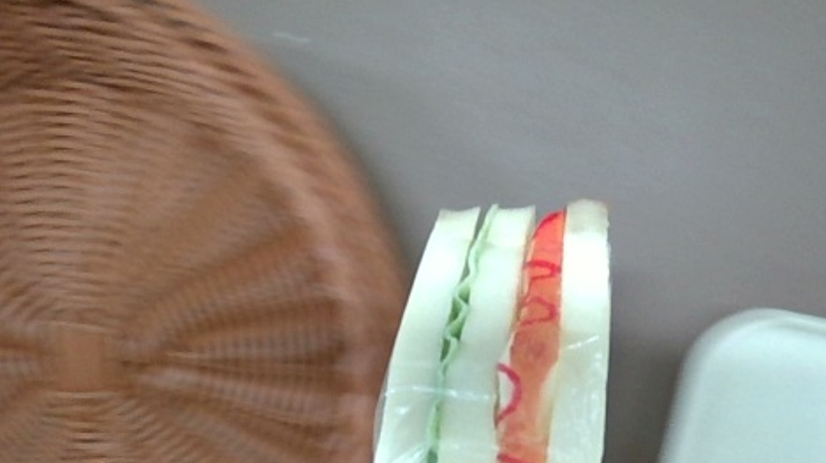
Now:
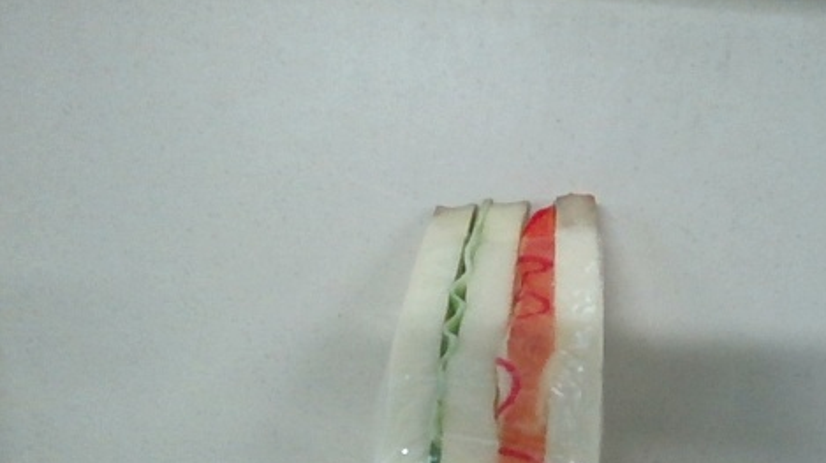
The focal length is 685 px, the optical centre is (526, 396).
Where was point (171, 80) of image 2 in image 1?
out of view
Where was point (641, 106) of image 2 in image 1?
out of view
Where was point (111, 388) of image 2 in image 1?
out of view
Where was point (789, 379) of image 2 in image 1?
out of view
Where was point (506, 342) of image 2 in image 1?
moved
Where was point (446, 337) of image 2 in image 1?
moved
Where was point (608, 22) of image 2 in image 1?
out of view
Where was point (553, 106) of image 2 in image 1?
out of view
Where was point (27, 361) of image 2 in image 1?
out of view
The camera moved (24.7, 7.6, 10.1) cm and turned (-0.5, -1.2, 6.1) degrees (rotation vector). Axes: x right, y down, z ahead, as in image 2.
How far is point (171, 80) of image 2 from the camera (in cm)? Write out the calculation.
Match in image 1: out of view, so can't triangulate
Depth by eye: about 18.9 cm
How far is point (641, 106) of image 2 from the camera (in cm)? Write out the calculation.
Match in image 1: out of view, so can't triangulate
Depth by eye: about 18.6 cm
